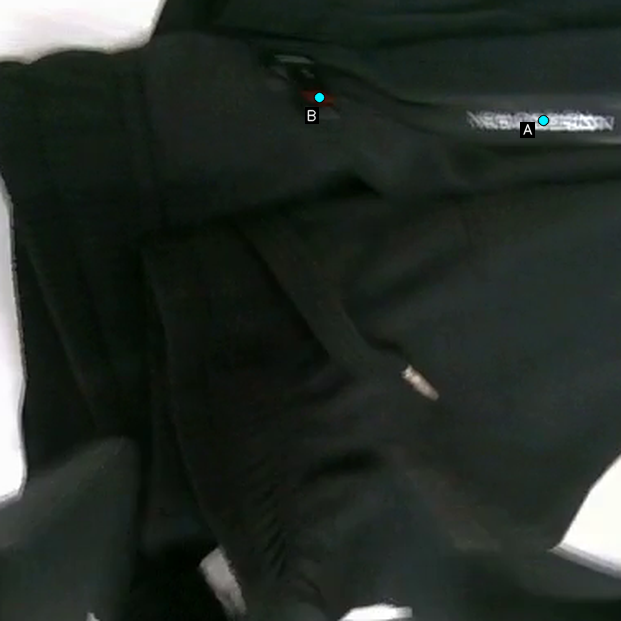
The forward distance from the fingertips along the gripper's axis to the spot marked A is 9.0 cm.
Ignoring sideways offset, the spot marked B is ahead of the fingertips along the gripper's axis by 7.9 cm.
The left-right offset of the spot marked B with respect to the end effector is 1.6 cm to the right.
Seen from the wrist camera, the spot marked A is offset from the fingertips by 8.0 cm to the right.
